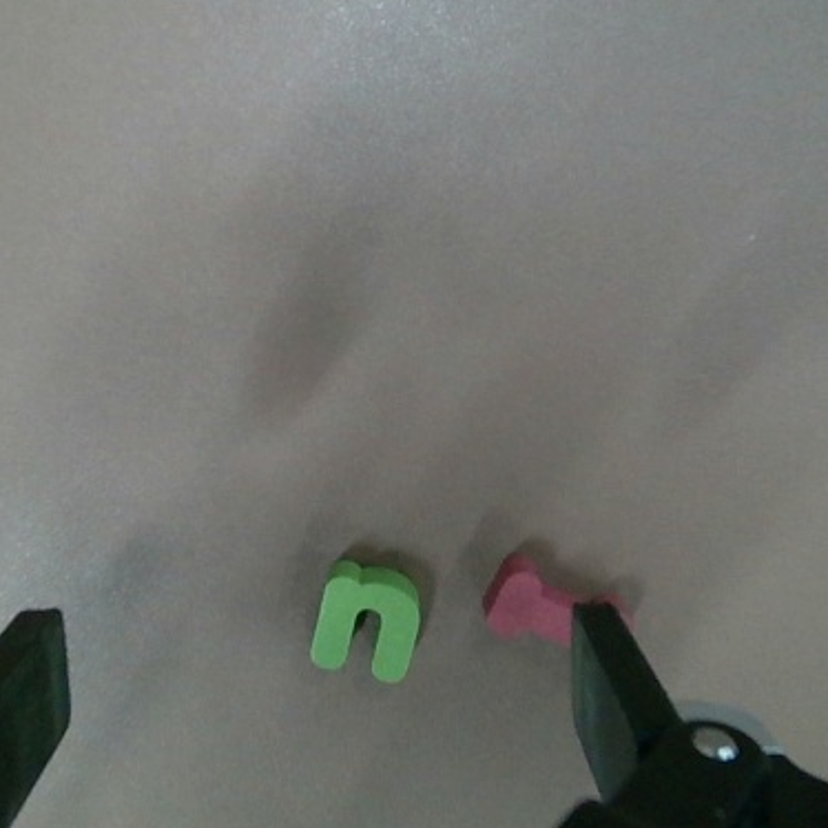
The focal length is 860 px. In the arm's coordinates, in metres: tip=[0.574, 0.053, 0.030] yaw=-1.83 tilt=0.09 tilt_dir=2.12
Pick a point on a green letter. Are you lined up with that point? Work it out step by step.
Green letter: pixel (384, 592)
Going straight down, the gripper lands at: (338, 532)
Offset right in the image ≈ 0.010 m
Offset up in the image ≈ -0.011 m
Image right, in the arm's axes = (cos(yaw), sin(yaw)) = (cos(-1.83), sin(-1.83)) = (-0.256, -0.967)
Image up, in the arm's axes = (-sin(yaw), cos(yaw)) = (0.967, -0.256)
Move = offset right · image right + offset up · image up = 0.010 · (-0.256, -0.967) + (-0.011) · (0.967, -0.256) = (-0.013, -0.007) m
Target = tip + move = (0.574, 0.053) + (-0.013, -0.007) = (0.561, 0.046) m
Length of the move = √((-0.013)² + (-0.007)²) = 0.015 m
Lined up (within 0.02 m)? 0.015 < 0.02, so yes
